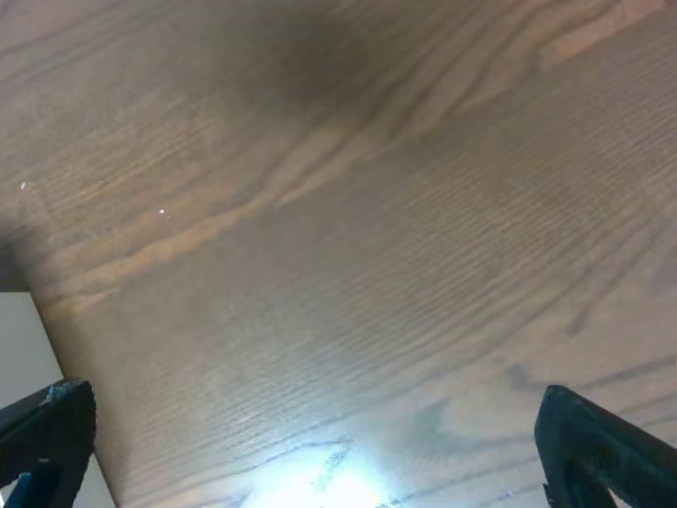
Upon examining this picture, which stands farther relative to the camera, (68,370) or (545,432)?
(68,370)

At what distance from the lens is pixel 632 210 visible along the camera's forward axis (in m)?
0.338

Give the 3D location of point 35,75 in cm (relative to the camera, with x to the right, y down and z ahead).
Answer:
(-25.8, -15.2, 37.1)

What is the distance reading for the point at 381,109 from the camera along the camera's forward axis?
1.157 feet

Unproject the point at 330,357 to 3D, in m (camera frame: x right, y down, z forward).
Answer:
(-0.006, 0.077, 0.340)

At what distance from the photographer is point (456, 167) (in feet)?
1.136

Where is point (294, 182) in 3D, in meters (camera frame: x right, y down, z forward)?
(-0.035, -0.055, 0.352)

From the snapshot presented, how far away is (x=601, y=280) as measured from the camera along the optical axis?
0.335 meters

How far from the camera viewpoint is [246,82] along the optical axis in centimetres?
36.0

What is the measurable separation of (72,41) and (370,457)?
413 millimetres

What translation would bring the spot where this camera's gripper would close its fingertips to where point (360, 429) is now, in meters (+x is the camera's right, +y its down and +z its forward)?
(0.022, 0.094, 0.240)

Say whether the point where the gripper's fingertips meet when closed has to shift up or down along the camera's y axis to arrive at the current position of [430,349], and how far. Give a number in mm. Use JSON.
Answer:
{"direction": "down", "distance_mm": 35}

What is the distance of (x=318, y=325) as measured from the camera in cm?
34.2

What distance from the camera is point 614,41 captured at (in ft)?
1.142

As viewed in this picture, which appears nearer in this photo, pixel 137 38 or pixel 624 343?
pixel 624 343

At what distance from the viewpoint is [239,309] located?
13.63 inches

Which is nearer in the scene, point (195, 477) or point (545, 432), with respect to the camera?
point (545, 432)

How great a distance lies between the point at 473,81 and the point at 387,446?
0.278 m

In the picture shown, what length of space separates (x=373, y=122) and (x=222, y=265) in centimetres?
16.0

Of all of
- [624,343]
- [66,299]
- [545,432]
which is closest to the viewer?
[545,432]

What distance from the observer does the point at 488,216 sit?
0.342 metres

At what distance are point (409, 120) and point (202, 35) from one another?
183 mm

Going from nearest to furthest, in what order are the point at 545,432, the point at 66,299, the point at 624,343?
the point at 545,432
the point at 624,343
the point at 66,299

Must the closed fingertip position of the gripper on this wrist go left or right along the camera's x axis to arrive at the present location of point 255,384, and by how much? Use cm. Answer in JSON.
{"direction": "left", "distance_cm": 5.6}

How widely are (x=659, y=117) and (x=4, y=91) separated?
52.0 cm

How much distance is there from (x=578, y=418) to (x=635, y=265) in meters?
0.304

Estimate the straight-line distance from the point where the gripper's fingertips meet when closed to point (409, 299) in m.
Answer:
0.253
